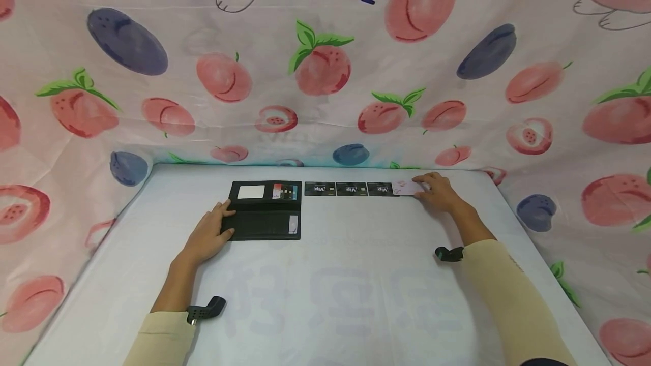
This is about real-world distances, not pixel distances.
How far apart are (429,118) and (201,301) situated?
64.6cm

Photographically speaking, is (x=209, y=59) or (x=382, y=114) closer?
(x=209, y=59)

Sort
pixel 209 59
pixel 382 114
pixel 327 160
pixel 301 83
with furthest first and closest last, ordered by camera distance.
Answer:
pixel 327 160 → pixel 382 114 → pixel 301 83 → pixel 209 59

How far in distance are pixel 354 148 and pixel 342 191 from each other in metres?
0.13

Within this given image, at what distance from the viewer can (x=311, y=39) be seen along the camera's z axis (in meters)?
0.40

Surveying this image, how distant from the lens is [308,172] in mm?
717

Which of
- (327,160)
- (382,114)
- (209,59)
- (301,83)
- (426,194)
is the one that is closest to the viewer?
(209,59)

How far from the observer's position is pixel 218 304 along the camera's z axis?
1.463 feet

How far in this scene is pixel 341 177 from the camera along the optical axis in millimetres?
707

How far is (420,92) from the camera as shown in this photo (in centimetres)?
47.9

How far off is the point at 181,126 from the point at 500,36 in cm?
63.4

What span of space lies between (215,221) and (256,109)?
283 millimetres

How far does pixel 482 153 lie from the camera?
0.67 metres

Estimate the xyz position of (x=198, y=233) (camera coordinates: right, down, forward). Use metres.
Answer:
(-0.260, 0.113, 0.504)

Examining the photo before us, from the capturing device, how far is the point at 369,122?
54.8 centimetres

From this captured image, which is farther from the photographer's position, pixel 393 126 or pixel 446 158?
pixel 446 158

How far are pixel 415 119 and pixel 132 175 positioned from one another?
2.295ft

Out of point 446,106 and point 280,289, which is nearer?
point 280,289

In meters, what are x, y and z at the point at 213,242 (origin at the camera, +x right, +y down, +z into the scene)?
(-0.225, 0.132, 0.499)

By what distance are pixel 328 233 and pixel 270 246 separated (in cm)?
13.6

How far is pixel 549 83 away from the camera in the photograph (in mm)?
486

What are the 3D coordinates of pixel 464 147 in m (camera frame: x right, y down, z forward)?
(0.379, -0.110, 0.660)

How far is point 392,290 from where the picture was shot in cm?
50.2
